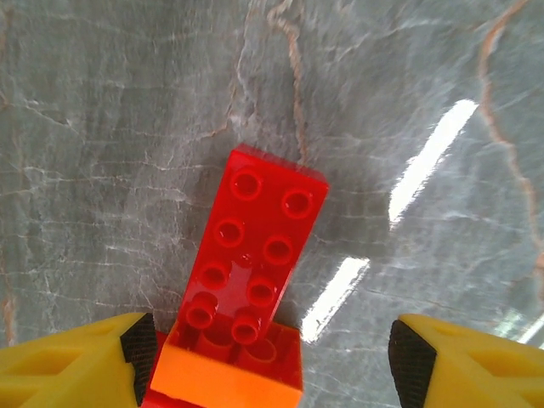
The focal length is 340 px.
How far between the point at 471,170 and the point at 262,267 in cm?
7.9

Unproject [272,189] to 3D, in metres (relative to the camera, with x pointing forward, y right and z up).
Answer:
(0.101, 0.001, 0.004)

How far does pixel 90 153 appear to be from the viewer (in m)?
0.12

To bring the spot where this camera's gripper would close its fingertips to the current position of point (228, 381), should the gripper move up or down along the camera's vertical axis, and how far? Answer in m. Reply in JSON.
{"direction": "down", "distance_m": 0.022}

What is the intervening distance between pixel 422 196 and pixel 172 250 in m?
0.10

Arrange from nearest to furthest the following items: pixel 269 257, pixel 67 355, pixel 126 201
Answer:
pixel 67 355 → pixel 269 257 → pixel 126 201

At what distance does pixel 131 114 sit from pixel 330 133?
69mm

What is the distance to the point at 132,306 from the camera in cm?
13.8

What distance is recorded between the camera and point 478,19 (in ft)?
0.33

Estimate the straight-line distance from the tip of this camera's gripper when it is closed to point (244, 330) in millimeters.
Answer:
23

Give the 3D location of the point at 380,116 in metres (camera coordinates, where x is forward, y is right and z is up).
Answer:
(0.111, 0.038, 0.029)

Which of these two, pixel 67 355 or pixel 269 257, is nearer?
pixel 67 355

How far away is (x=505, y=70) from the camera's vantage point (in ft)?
0.34

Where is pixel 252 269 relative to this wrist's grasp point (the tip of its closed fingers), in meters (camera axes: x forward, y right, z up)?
(0.015, -0.006, 0.014)

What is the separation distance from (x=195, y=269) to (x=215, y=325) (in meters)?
0.02

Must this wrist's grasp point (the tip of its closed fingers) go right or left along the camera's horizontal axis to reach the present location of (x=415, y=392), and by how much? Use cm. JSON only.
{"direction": "right", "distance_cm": 3.4}

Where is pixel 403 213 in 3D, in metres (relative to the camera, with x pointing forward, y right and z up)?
(0.121, 0.049, -0.003)

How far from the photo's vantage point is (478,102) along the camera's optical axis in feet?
0.36

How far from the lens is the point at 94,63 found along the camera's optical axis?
112mm

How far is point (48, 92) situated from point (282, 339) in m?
0.12

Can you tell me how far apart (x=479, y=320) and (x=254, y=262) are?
3.75 inches

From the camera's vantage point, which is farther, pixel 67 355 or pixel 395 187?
pixel 395 187

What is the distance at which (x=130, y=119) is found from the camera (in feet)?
0.38

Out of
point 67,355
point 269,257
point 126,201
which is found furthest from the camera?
point 126,201

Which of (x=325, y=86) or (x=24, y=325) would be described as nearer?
(x=325, y=86)

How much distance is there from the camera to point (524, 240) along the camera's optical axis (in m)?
0.12

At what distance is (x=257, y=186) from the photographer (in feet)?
0.32
